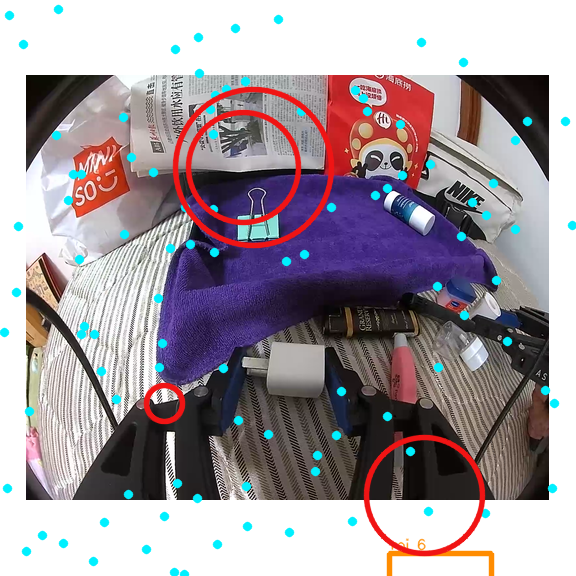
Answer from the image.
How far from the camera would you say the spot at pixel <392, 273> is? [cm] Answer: 12.2 cm
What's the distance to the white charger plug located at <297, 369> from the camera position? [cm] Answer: 9.5 cm
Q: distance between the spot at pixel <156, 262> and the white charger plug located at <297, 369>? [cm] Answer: 18.4 cm
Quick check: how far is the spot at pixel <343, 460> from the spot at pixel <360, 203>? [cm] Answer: 30.7 cm
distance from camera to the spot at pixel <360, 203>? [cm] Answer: 25.9 cm
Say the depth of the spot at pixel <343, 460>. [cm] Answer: 8.1 cm
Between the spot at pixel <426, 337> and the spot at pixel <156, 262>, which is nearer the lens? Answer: the spot at pixel <426, 337>
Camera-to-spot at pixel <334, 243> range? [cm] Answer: 19.0 cm
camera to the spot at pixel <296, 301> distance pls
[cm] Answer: 12.1 cm
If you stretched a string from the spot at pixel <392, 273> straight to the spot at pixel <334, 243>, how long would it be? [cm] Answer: 8.2 cm
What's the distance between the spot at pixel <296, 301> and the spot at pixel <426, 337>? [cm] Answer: 11.1 cm
